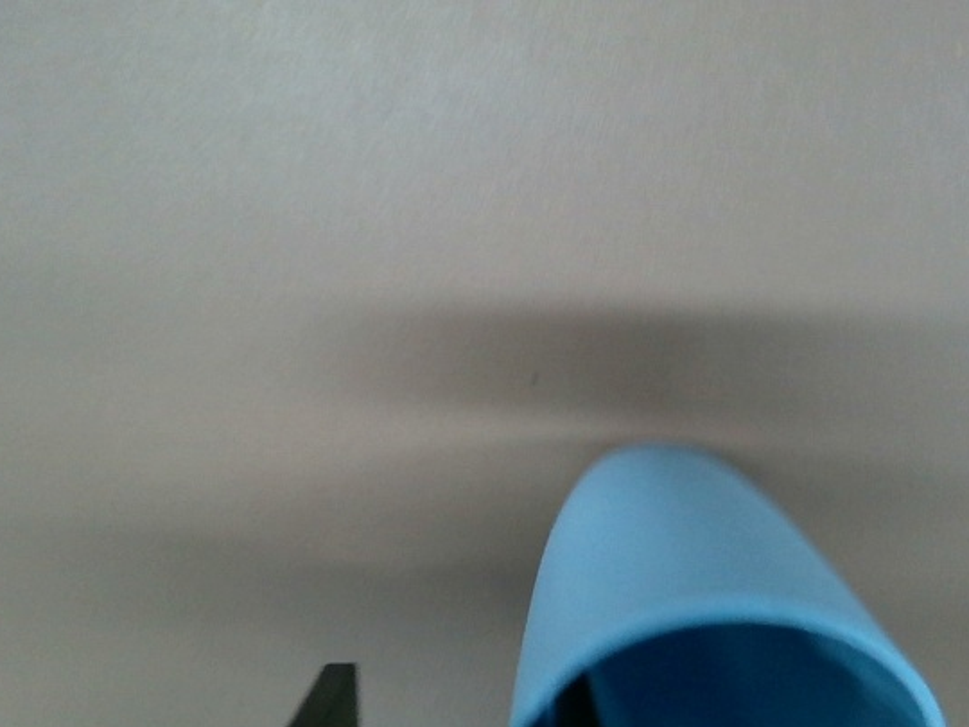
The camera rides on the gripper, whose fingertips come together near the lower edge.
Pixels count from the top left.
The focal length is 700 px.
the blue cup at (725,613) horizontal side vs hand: right
